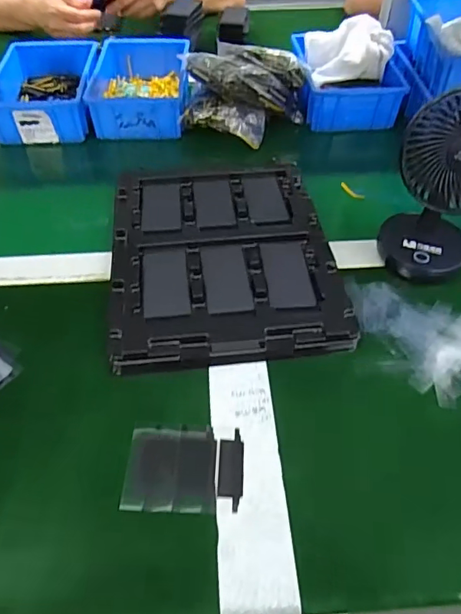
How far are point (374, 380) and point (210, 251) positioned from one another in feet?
0.66

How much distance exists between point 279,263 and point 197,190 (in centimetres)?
15.2

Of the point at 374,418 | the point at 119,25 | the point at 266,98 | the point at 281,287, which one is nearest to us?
the point at 374,418

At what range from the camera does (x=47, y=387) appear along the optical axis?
0.41 metres

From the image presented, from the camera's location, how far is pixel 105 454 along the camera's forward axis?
363 mm

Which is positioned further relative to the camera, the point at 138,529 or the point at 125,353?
the point at 125,353

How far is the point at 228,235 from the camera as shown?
500 mm

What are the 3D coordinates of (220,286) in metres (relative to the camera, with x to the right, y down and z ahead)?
(-0.009, -0.020, 0.452)

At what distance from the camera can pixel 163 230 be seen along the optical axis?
0.50 m

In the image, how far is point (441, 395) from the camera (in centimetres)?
40.7

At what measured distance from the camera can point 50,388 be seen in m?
0.41

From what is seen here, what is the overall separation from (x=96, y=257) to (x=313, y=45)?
1.631 ft

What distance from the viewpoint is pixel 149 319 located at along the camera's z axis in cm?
42.3

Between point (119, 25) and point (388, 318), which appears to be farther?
point (119, 25)

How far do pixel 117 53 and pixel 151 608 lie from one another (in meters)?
0.76

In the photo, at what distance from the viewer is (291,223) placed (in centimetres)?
51.4

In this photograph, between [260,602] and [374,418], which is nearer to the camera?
[260,602]

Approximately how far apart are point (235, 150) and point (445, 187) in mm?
346

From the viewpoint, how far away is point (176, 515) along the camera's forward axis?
0.34 m

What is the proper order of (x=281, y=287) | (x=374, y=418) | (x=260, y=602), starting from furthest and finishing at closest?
(x=281, y=287)
(x=374, y=418)
(x=260, y=602)

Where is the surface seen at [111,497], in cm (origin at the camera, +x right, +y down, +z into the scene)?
(-8.7, 13.9, 34.4)

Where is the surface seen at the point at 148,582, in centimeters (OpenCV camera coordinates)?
(-5.4, 18.2, 31.3)

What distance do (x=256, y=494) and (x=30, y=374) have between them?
0.22 metres
